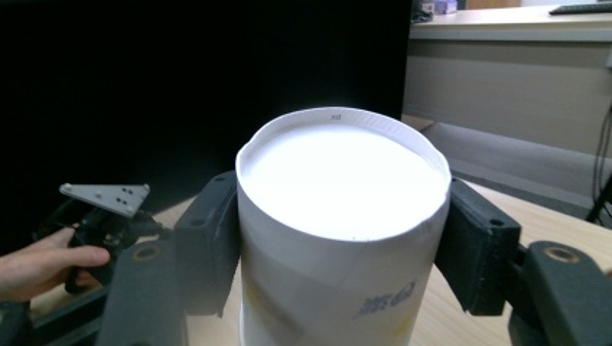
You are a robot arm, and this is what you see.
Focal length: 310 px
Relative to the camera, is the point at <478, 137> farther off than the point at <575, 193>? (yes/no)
yes

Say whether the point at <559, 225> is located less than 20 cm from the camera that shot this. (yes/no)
no

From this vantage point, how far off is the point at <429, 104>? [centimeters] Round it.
Approximately 175 cm.

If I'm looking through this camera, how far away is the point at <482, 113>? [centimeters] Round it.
That's 153 cm.

